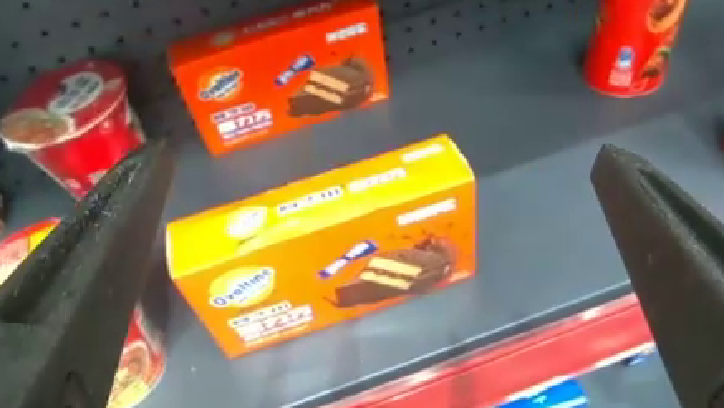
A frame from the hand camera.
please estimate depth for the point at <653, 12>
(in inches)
I'd say 16.2 inches.
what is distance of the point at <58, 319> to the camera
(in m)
Depth: 0.075 metres.
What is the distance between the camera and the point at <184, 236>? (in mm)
Around 297 millimetres.
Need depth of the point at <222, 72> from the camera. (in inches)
I'd estimate 17.2 inches.
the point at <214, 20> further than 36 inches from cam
no
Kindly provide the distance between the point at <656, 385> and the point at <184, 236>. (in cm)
~67.1 centimetres
